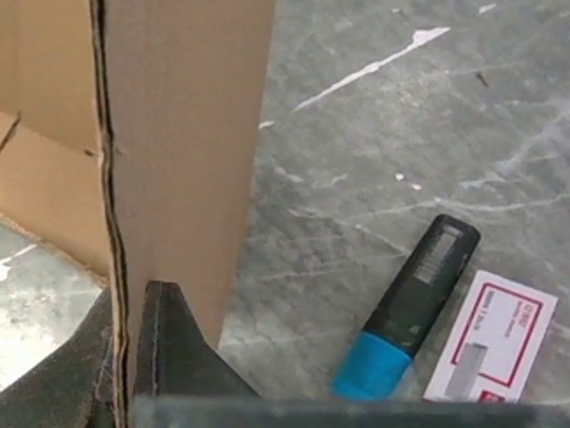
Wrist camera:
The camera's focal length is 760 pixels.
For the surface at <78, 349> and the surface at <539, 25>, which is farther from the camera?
the surface at <539, 25>
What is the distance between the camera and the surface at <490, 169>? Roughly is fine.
16 inches
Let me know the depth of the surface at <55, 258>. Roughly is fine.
17 inches
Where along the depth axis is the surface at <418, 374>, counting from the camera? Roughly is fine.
15 inches
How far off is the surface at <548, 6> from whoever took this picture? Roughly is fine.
18 inches
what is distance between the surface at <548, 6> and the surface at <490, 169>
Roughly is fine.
4 inches
